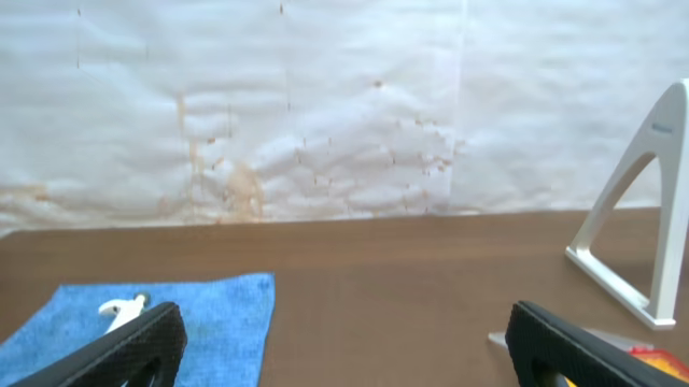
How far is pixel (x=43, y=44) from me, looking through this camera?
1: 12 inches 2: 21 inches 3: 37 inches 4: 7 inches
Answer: 2
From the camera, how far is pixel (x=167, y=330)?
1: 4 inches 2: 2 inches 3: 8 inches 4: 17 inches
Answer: 1
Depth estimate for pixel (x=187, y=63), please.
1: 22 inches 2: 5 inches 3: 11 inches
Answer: 1
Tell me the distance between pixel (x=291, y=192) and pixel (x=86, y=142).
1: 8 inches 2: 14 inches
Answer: 2
